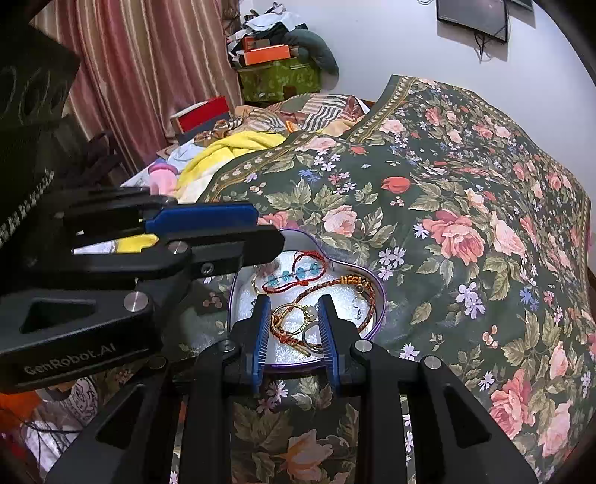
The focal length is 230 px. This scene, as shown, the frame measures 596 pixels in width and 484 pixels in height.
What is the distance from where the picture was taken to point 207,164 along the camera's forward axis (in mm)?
397

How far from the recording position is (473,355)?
0.363ft

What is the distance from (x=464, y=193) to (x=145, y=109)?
1.713 meters

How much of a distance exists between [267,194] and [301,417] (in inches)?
8.19

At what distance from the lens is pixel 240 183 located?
0.261 m

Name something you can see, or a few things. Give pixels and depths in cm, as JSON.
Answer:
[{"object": "dark green floral cover", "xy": [465, 208], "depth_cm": 17.5}, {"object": "heart-shaped tin", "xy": [378, 293], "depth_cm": 13.5}]

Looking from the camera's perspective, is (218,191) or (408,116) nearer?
(218,191)

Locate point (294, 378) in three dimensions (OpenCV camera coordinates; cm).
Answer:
(0.3, 8.7, 13.4)

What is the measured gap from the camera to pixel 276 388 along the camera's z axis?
13.1 cm

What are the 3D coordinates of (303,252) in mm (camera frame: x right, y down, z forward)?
(9, 5, 165)

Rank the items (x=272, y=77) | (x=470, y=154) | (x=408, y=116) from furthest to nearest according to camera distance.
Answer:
(x=272, y=77), (x=408, y=116), (x=470, y=154)

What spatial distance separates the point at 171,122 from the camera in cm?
92.7

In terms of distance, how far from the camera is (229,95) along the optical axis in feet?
4.651

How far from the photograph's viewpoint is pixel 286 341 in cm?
13.0

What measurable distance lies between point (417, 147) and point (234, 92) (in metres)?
1.549

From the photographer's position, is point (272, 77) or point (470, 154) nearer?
point (470, 154)

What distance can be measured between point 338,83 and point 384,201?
163.9cm

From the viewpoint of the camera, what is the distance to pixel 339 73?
1.268 meters
